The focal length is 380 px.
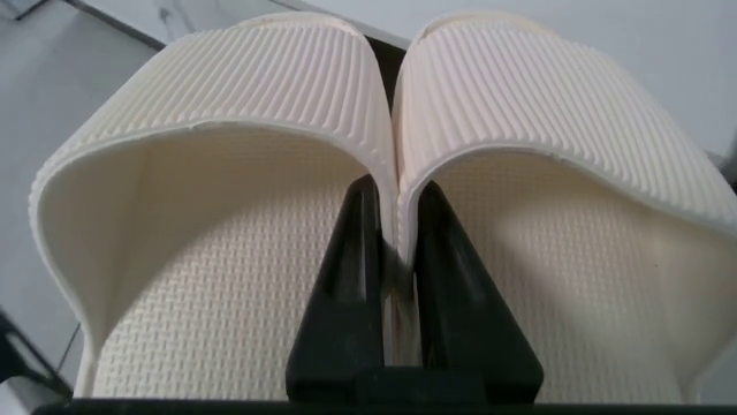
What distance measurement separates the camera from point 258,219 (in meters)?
0.164

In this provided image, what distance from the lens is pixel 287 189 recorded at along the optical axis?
0.538 ft

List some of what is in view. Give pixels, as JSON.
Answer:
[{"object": "cream slippers", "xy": [230, 137]}]

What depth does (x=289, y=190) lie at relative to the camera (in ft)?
0.539
